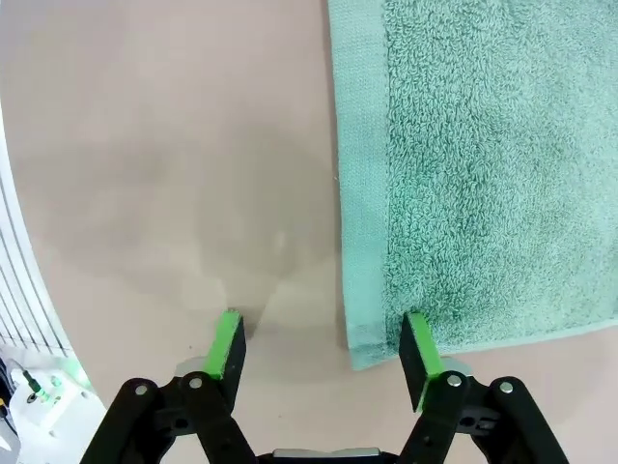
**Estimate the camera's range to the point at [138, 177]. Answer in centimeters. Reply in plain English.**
The point at [138, 177] appears at a camera distance of 12.6 cm.

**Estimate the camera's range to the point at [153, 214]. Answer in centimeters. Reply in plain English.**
The point at [153, 214] appears at a camera distance of 13.2 cm.

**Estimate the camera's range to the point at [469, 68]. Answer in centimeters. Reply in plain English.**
The point at [469, 68] appears at a camera distance of 10.6 cm.

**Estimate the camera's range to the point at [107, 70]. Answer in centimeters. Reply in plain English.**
The point at [107, 70] appears at a camera distance of 10.8 cm.

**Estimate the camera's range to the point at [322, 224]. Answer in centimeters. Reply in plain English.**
The point at [322, 224] appears at a camera distance of 13.3 cm.

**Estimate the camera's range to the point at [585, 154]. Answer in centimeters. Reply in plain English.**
The point at [585, 154] appears at a camera distance of 11.4 cm.

